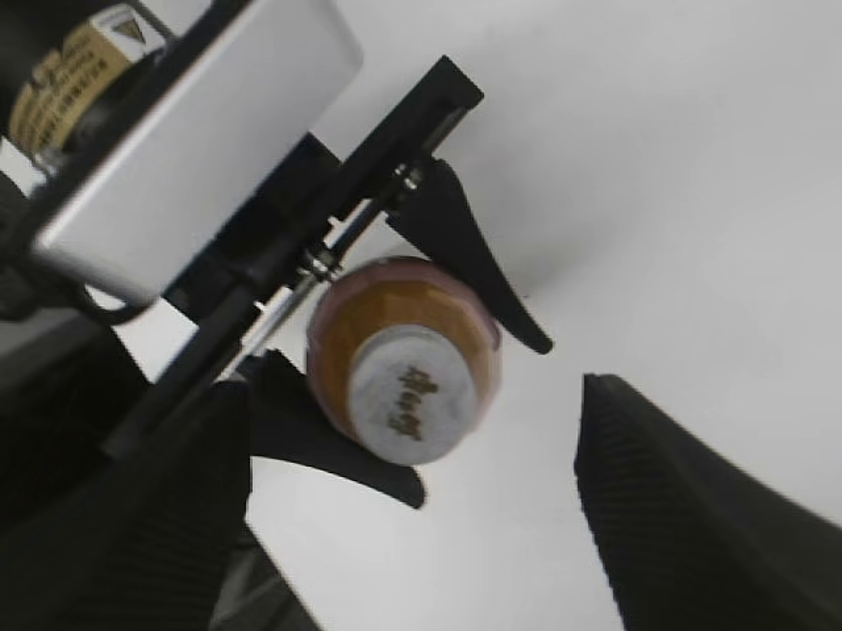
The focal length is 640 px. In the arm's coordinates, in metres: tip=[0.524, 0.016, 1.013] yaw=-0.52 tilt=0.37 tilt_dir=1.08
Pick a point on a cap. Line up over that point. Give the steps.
Cap: at (408, 395)
Spot straight below the gripper: (416, 400)
Gap right in the picture: about -0.001 m
Gap up in the picture: about 0.000 m
Picture right, in the arm's axes = (cos(yaw), sin(yaw)) = (cos(-0.52), sin(-0.52)) = (0.868, -0.497)
Picture up, in the arm's axes = (-sin(yaw), cos(yaw)) = (0.497, 0.868)
Move = gap right * picture right + gap up * picture up = -0.001 * (0.868, -0.497) + 0.000 * (0.497, 0.868) = (-0.001, 0.000) m
Goal = tip + move = (0.524, 0.016) + (-0.001, 0.000) = (0.523, 0.016) m
Distance to move = sqrt((-0.001)^2 + 0.000^2) = 0.001 m
Lined up already (within 0.02 m)? 0.001 < 0.02, so yes
